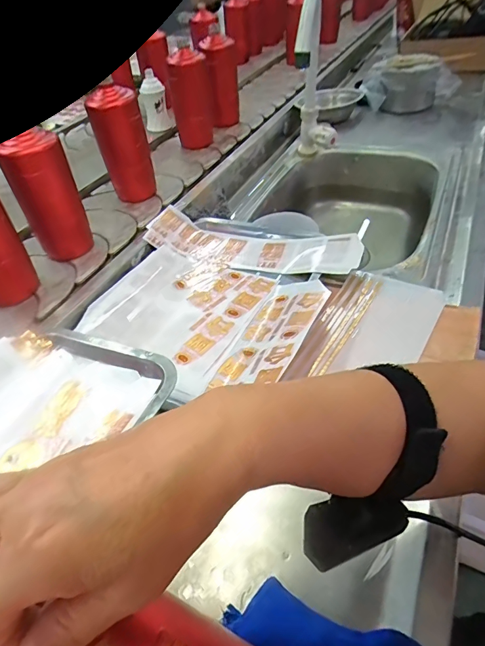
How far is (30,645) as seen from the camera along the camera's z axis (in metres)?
0.15

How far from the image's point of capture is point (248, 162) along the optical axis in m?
0.85

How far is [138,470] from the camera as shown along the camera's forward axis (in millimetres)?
161

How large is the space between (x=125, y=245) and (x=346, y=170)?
1.704ft

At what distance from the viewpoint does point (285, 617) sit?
25.9cm

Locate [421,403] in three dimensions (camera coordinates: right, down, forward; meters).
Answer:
(0.101, 0.046, 0.231)

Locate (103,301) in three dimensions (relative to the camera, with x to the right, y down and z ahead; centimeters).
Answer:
(-18.7, -2.9, 54.5)

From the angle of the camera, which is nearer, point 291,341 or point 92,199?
point 291,341

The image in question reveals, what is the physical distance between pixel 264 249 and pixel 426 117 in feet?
1.99

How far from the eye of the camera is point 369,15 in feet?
4.69

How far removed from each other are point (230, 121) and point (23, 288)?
24.92 inches

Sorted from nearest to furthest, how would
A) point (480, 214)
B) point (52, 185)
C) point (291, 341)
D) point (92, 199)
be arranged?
point (291, 341), point (52, 185), point (480, 214), point (92, 199)

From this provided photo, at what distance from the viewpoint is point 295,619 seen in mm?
259

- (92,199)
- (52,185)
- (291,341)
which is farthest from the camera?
(92,199)

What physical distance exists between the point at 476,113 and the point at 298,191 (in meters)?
0.41

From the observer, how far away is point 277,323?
48.9 centimetres

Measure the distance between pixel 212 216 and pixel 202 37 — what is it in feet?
1.48

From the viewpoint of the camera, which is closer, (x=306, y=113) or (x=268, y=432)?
(x=268, y=432)

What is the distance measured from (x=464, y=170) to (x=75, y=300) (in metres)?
0.68

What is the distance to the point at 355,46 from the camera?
1.18 metres

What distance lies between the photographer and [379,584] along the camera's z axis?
29.9 cm

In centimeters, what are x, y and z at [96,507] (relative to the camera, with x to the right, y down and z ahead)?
(-5.4, 6.8, 14.9)

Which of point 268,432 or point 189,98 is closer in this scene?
point 268,432
